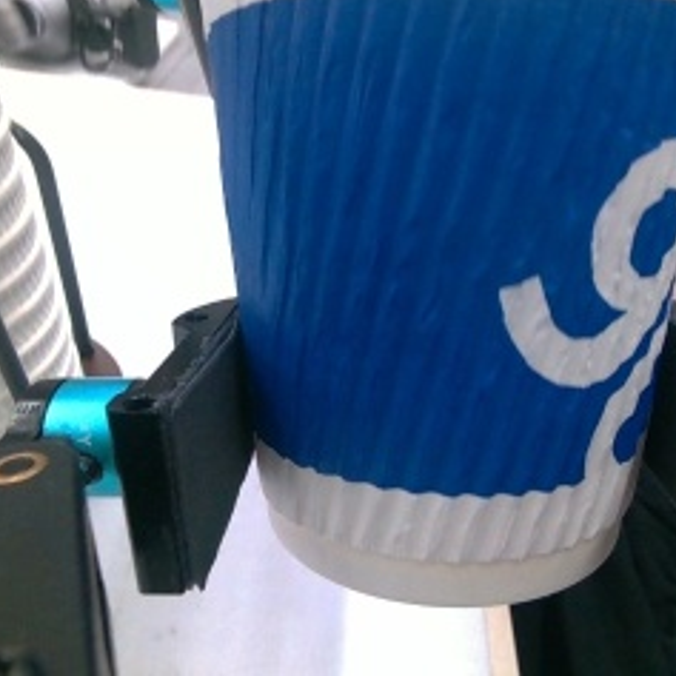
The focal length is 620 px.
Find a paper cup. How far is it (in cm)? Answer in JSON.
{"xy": [460, 126], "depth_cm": 6.1}
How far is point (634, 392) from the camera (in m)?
0.080
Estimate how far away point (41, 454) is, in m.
0.068
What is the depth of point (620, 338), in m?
0.075
